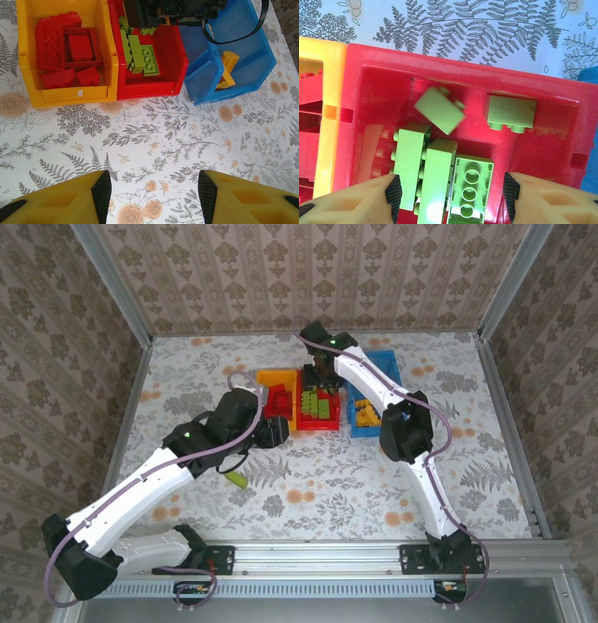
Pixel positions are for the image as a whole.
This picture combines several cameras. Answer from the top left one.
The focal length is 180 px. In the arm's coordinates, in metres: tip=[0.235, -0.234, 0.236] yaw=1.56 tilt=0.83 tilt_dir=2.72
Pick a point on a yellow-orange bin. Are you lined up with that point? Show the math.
Yellow-orange bin: at (70, 95)
Spot straight below the gripper: (99, 171)
Offset right in the picture ~ -0.053 m
Offset up in the picture ~ 0.107 m
Picture right, in the arm's axes = (cos(yaw), sin(yaw)) = (cos(1.56), sin(1.56)) = (0.011, 1.000)
Picture up, in the arm's axes = (-sin(yaw), cos(yaw)) = (-1.000, 0.011)
Move = offset right * picture right + offset up * picture up = -0.053 * (0.011, 1.000) + 0.107 * (-1.000, 0.011) = (-0.108, -0.052) m
New position = tip + move = (0.235, -0.234) + (-0.108, -0.052) = (0.127, -0.286) m
Length of the move = sqrt((-0.108)**2 + (-0.052)**2) = 0.120 m
Lined up (within 0.02 m)? 0.120 >= 0.02, so no
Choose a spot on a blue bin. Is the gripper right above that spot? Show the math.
Blue bin: at (252, 56)
Spot straight below the gripper: (99, 171)
Offset right in the picture ~ 0.284 m
Offset up in the picture ~ 0.224 m
Picture right, in the arm's axes = (cos(yaw), sin(yaw)) = (cos(1.56), sin(1.56)) = (0.011, 1.000)
Picture up, in the arm's axes = (-sin(yaw), cos(yaw)) = (-1.000, 0.011)
Move = offset right * picture right + offset up * picture up = 0.284 * (0.011, 1.000) + 0.224 * (-1.000, 0.011) = (-0.221, 0.286) m
New position = tip + move = (0.235, -0.234) + (-0.221, 0.286) = (0.014, 0.052) m
Length of the move = sqrt((-0.221)**2 + 0.286**2) = 0.361 m
Lined up (within 0.02 m)? 0.361 >= 0.02, so no
